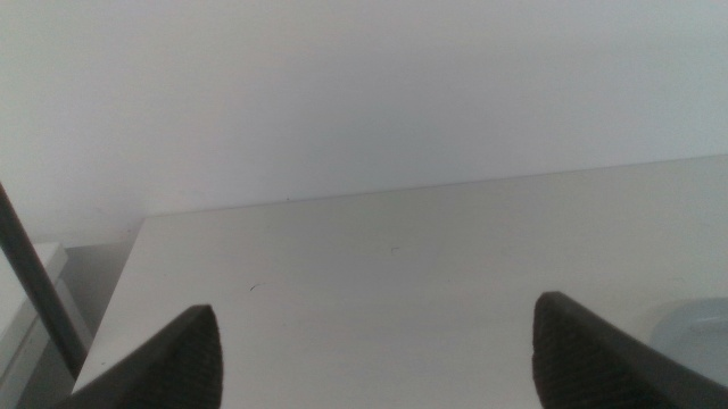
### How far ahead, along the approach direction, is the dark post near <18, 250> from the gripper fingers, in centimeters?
26.3 cm

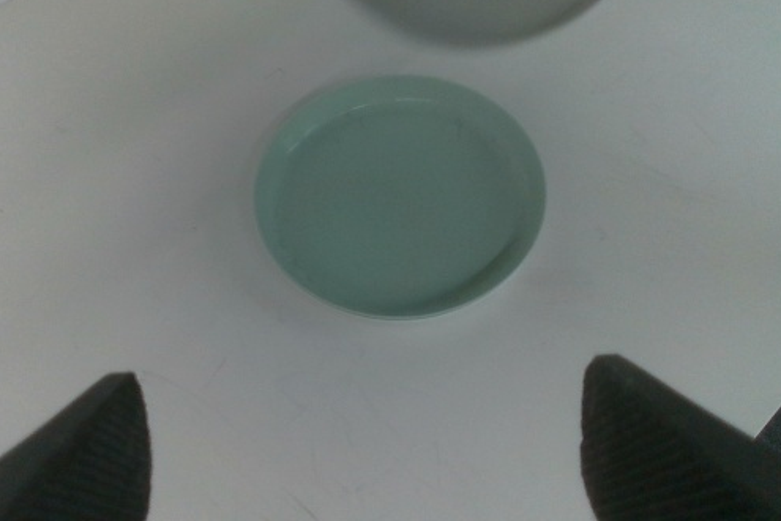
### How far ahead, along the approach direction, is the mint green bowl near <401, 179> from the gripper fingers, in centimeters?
37.0 cm

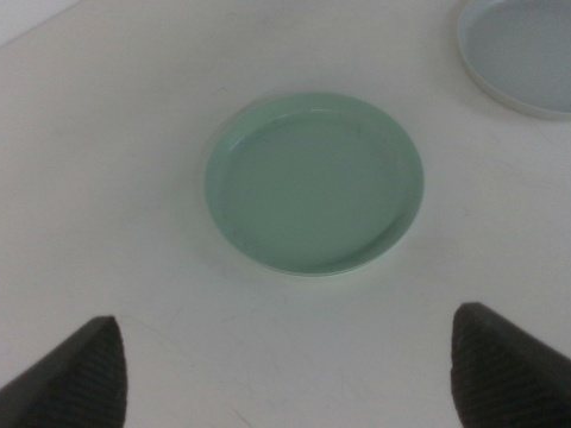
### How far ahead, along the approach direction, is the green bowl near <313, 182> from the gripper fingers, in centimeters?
35.9 cm

